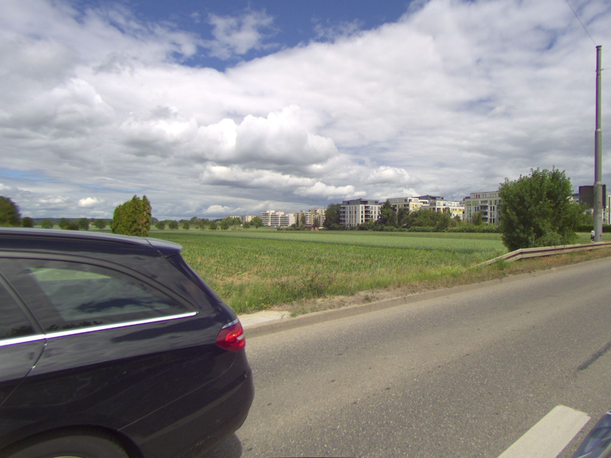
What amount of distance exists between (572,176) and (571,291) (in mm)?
8125

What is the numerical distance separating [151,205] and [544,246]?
19.9m

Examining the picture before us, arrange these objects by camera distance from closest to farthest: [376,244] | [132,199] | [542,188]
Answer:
[542,188], [132,199], [376,244]

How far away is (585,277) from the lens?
10.4 m

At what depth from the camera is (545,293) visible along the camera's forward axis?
8.06 m

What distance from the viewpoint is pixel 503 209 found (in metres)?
14.9

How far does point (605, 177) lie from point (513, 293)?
663 inches

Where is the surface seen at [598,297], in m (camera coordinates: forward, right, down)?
(7.70, 6.03, 1.36)

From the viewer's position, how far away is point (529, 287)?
862 centimetres

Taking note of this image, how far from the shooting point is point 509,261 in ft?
37.6

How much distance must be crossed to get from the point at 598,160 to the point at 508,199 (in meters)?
9.00

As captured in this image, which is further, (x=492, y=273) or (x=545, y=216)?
(x=545, y=216)

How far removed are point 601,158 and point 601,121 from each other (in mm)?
1885

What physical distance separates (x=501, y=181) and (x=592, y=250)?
17.7ft

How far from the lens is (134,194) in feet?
69.8

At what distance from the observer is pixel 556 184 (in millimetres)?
14388

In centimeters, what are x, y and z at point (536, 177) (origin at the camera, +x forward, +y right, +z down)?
(1423, 879, -188)

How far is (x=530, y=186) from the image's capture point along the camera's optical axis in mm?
14160

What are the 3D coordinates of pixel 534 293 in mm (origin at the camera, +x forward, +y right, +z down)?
(8072, 4920, 1334)

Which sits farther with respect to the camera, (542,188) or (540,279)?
(542,188)

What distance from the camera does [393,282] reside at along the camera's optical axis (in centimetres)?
796

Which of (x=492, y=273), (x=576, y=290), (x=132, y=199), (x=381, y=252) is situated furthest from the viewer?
(x=381, y=252)

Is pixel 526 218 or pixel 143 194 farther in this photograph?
pixel 143 194
